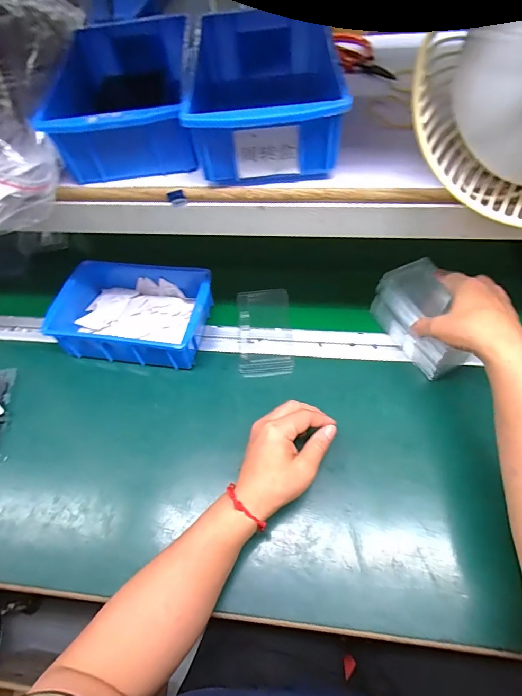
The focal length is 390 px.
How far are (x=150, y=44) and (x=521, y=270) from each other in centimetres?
55.4

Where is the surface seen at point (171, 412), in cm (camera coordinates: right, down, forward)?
(-11.6, 8.4, 50.4)

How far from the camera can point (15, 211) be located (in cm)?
35.6

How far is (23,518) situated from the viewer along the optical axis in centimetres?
44.7

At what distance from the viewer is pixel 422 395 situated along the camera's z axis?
1.606 feet

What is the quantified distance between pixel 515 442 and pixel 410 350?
0.19 metres

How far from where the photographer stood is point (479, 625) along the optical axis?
0.36m

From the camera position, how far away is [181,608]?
343 millimetres

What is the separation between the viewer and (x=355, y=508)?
0.42 meters

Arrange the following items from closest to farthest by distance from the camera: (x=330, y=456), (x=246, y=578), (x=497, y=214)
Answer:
(x=497, y=214), (x=246, y=578), (x=330, y=456)

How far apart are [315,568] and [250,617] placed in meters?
0.08

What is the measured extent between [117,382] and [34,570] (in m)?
0.23

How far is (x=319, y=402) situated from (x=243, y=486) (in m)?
0.15

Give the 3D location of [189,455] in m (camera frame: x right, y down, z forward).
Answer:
(-0.089, 0.133, 0.483)

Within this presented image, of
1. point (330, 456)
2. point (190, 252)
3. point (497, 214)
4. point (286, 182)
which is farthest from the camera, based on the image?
point (190, 252)

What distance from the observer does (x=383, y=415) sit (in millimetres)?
469

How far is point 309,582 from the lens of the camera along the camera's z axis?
1.294 feet

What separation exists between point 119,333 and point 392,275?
1.209 feet

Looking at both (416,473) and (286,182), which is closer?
(286,182)

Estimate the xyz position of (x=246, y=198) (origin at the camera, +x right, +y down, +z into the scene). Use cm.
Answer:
(-1.3, -14.1, 36.8)

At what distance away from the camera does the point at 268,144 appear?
324mm
